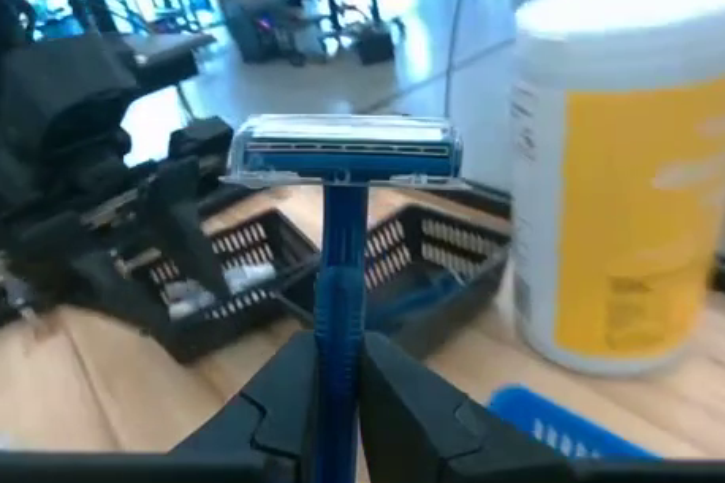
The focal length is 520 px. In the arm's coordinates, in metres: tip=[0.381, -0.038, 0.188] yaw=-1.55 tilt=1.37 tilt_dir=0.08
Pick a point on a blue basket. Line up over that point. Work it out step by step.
Blue basket: pixel (524, 409)
Spot straight below the gripper: (346, 350)
Error right in the picture ≈ 0.068 m
Error up in the picture ≈ 0.097 m (measured in the arm's xy plane; from this camera angle, the point appears below the landing spot)
Picture right, in the arm's axes = (cos(yaw), sin(yaw)) = (cos(-1.55), sin(-1.55)) = (0.021, -1.000)
Picture up, in the arm's axes = (-sin(yaw), cos(yaw)) = (1.000, 0.021)
Move = error right × picture right + error up × picture up = 0.068 × (0.021, -1.000) + 0.097 × (1.000, 0.021) = (0.098, -0.066) m
Goal = tip + move = (0.381, -0.038) + (0.098, -0.066) = (0.479, -0.104) m
Distance to move = √(0.098² + (-0.066)²) = 0.118 m
Lined up before moving (within 0.02 m)? 0.118 ≥ 0.02, so no
